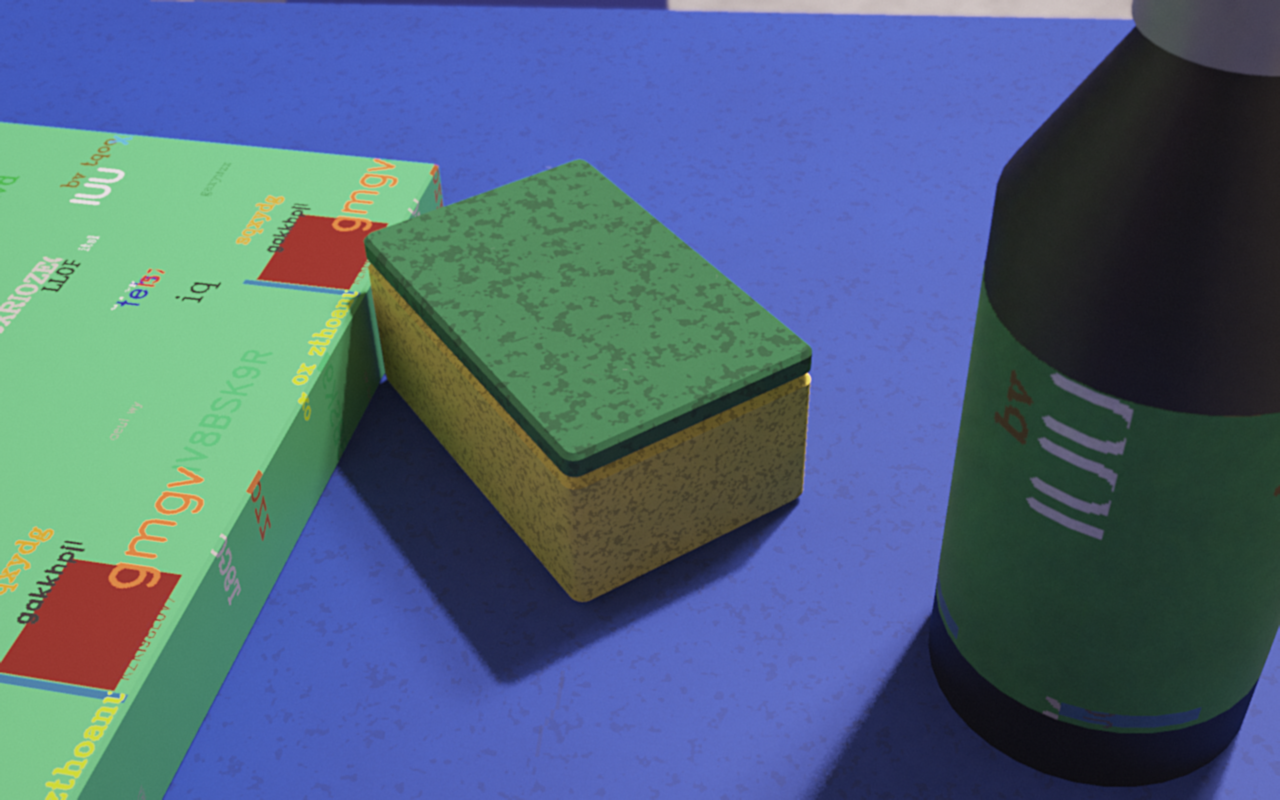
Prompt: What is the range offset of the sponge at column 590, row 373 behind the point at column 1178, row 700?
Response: 4.0 centimetres

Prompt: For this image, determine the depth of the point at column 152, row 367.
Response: 31.7 centimetres

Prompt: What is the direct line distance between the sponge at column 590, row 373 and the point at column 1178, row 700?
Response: 11.7 centimetres

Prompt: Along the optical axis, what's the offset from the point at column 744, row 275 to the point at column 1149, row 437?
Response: -16.5 centimetres

